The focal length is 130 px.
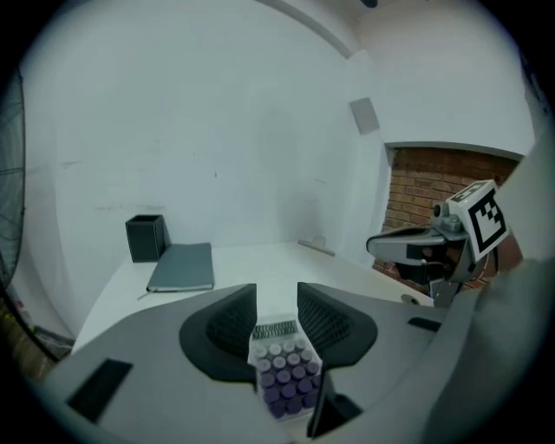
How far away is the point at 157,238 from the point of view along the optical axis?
0.305 m

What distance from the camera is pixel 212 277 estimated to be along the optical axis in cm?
29.4

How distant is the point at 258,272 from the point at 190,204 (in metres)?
0.325

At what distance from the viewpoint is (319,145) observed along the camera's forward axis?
0.612 metres

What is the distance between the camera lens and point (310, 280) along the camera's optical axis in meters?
0.369

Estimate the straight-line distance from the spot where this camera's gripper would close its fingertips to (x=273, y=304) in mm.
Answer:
208

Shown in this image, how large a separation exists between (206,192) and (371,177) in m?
0.974

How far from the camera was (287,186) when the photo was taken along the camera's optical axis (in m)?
0.574

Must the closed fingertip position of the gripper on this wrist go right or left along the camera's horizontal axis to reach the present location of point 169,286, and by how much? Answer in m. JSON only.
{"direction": "left", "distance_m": 0.253}

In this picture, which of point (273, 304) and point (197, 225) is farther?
point (197, 225)

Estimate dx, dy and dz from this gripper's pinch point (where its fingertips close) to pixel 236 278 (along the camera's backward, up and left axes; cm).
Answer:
(-22.1, -10.4, 12.1)

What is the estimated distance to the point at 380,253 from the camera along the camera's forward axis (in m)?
0.153

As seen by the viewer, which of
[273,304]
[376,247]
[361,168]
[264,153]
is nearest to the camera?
[376,247]

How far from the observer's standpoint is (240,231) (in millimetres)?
515

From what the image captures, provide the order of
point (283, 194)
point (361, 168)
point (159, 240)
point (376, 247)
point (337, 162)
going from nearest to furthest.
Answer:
point (376, 247)
point (159, 240)
point (283, 194)
point (337, 162)
point (361, 168)

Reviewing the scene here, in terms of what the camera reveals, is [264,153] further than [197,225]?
Yes

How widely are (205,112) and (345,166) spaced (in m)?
0.804

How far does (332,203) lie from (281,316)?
69.2cm

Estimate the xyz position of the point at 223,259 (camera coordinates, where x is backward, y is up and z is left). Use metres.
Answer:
(-0.406, -0.128, 0.180)

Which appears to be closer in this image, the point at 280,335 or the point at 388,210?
the point at 280,335

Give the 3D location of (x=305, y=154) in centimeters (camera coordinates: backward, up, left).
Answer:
(-58.4, 32.0, -13.5)

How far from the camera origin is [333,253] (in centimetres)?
54.1

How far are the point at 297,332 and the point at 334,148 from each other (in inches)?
33.23

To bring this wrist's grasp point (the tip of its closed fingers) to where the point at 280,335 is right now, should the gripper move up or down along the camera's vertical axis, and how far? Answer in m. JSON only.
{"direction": "down", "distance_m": 0.156}

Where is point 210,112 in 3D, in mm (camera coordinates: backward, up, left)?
(-346, 377, 233)

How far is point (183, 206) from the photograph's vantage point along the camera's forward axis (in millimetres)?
390

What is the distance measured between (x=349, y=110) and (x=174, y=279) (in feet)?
4.122
